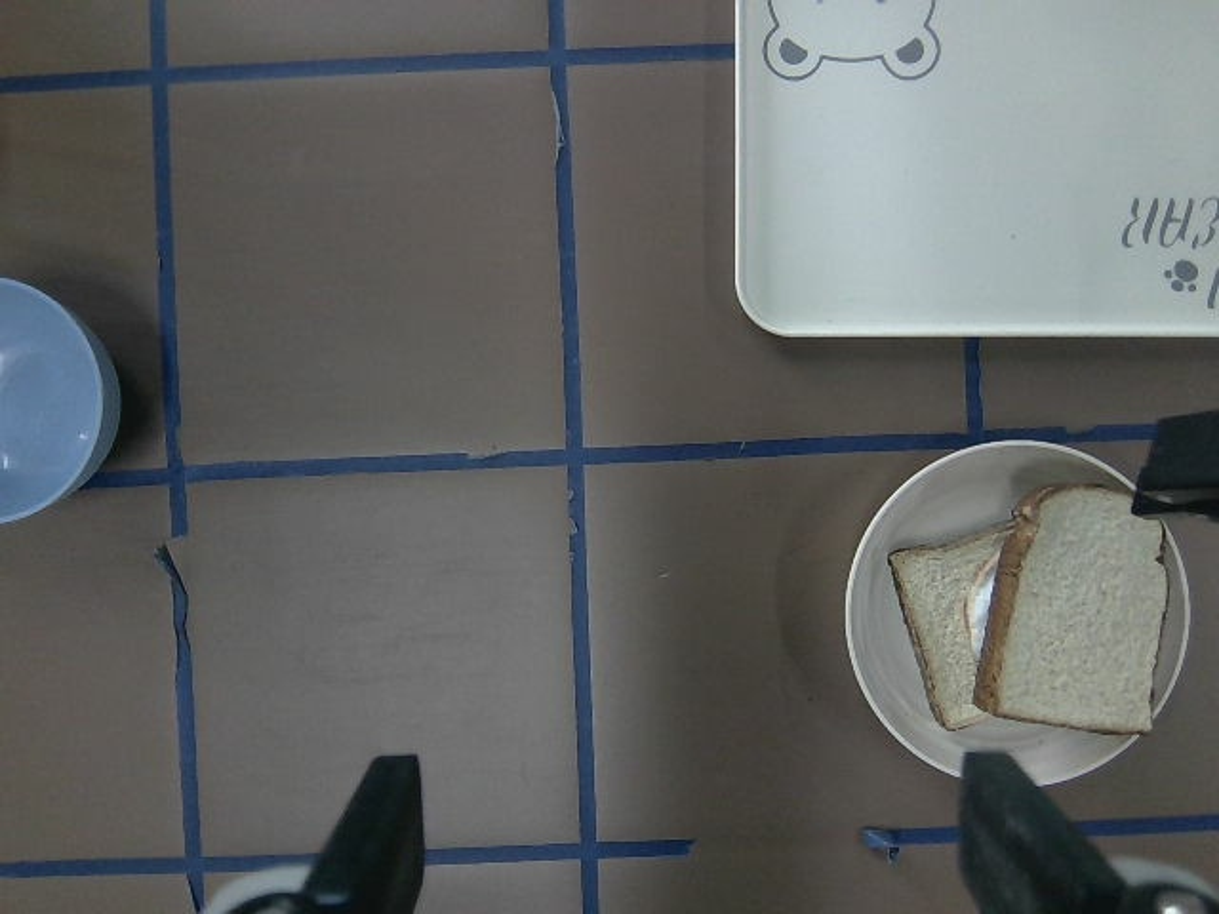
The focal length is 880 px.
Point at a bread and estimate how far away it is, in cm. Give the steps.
Position in the image: (1080, 579)
Endpoints: (1059, 724), (1093, 487)
Apparent size = √((1093 − 1059)² + (724 − 487)²) = 239 px
True size ≈ 13.1 cm
Distance = focal length × true size ÷ apparent size = 880 × 13.1 ÷ 239 = 48.2 cm
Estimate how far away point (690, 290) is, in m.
0.53
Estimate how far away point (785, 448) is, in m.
0.53
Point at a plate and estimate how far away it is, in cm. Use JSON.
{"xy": [972, 486], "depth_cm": 52.1}
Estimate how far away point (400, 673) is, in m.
0.53
